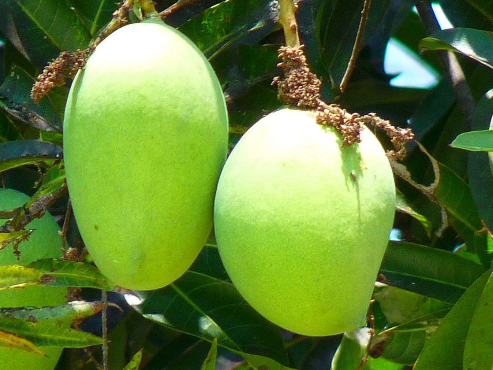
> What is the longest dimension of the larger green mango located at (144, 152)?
I make the larger green mango located at (144, 152) about 12.0 cm.
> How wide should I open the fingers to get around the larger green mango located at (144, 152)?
The larger green mango located at (144, 152): about 7.3 cm.
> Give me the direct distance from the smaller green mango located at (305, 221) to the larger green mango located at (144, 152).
Around 7.8 cm.
